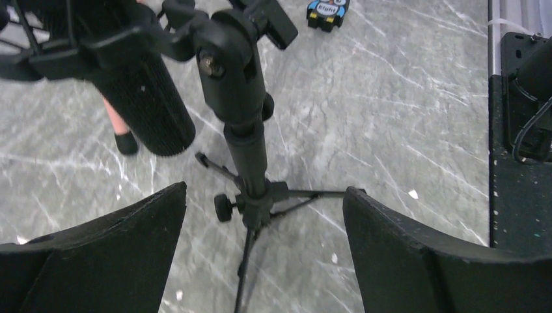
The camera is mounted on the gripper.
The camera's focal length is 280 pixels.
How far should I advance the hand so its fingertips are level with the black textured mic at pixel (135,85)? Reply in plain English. The approach-axis offset between the TCP and the black textured mic at pixel (135,85) is 39 mm.
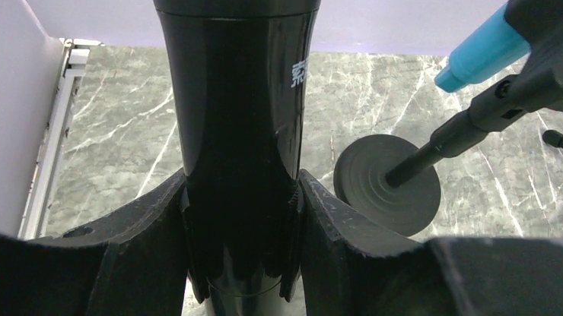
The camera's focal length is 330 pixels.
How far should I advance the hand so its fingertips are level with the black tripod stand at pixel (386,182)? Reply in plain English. The approach-axis offset between the TCP and the black tripod stand at pixel (386,182) is 92 mm.
